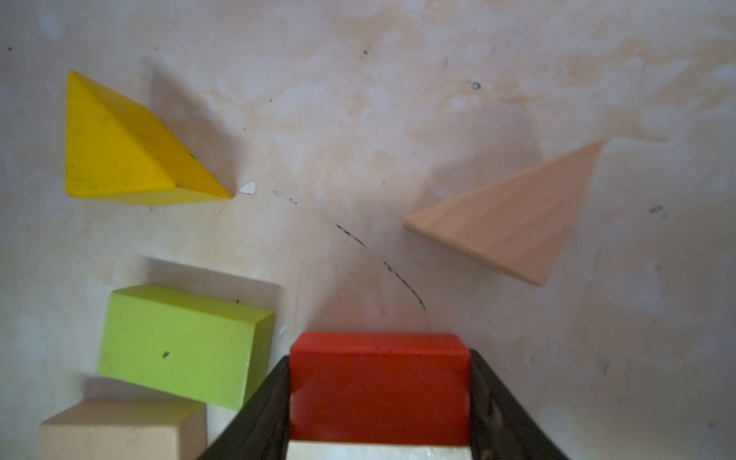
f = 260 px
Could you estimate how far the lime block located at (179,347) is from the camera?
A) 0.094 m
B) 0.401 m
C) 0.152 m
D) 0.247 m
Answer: A)
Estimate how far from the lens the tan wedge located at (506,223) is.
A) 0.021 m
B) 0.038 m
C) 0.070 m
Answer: C)
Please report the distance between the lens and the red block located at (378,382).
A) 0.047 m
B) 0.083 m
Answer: B)
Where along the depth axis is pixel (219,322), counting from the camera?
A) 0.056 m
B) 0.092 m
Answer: B)
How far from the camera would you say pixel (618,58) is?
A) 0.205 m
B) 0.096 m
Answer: B)
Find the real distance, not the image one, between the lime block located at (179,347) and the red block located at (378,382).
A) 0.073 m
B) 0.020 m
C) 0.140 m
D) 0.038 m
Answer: A)
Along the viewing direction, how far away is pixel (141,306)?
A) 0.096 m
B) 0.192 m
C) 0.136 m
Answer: A)
